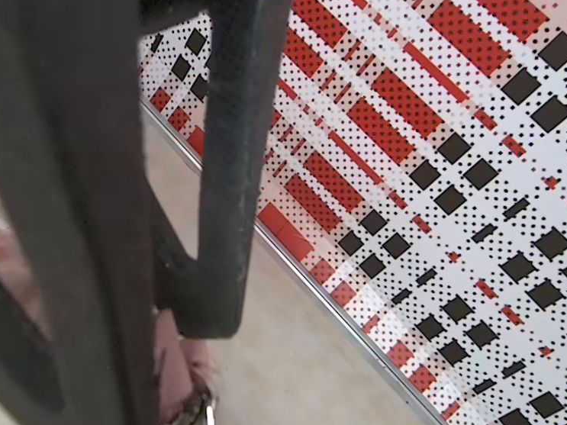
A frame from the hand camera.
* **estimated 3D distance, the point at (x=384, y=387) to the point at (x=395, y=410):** 0.019 meters
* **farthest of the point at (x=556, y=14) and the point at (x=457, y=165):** The point at (x=457, y=165)
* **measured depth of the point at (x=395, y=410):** 0.482 meters
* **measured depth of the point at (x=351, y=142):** 0.521 meters
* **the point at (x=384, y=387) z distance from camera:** 0.491 meters
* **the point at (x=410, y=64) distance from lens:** 0.477 meters
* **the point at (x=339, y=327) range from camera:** 0.544 meters
